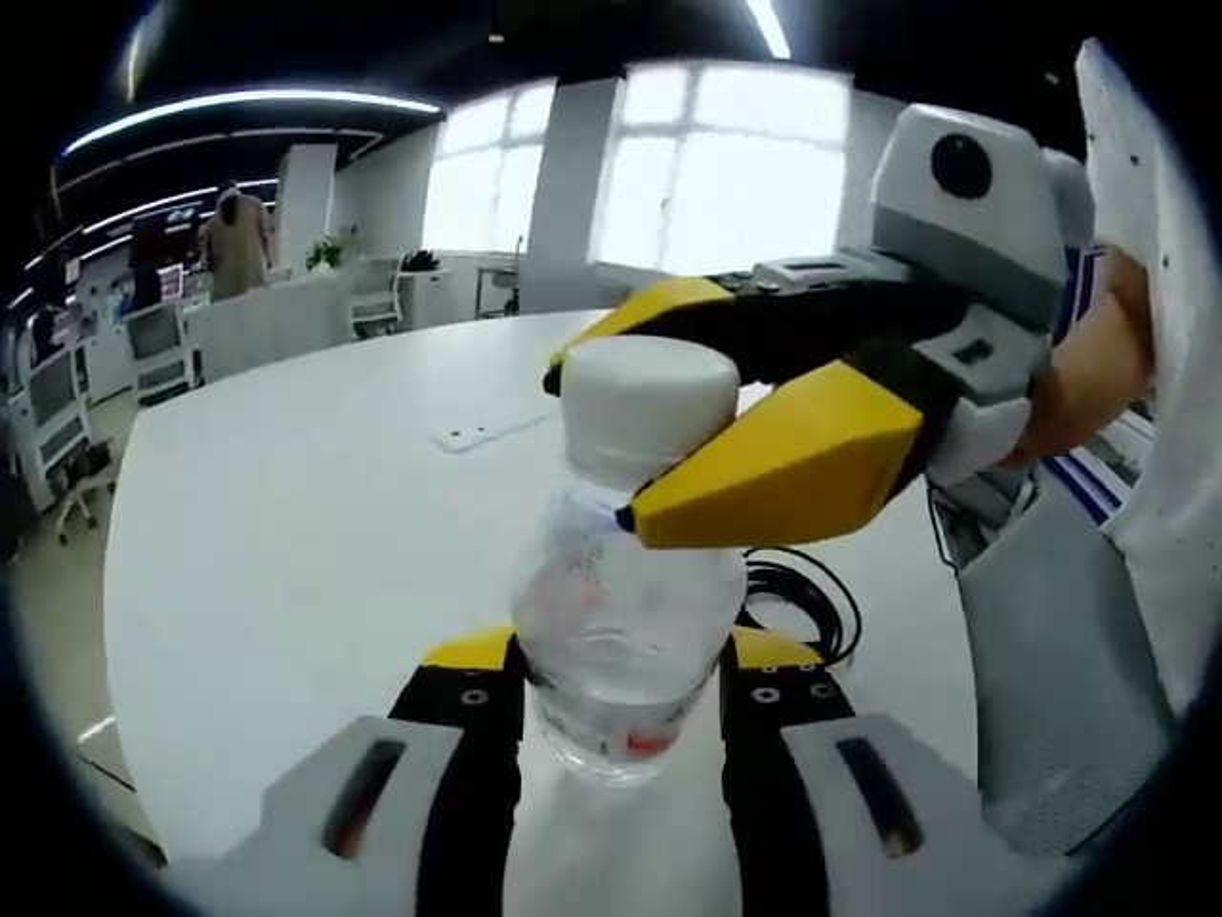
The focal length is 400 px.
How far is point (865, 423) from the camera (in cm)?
5.5
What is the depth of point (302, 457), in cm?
35.3
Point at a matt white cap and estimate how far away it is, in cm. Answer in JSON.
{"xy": [650, 390], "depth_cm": 6.0}
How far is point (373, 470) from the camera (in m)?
0.362
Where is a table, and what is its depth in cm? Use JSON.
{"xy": [287, 556], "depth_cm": 23.3}
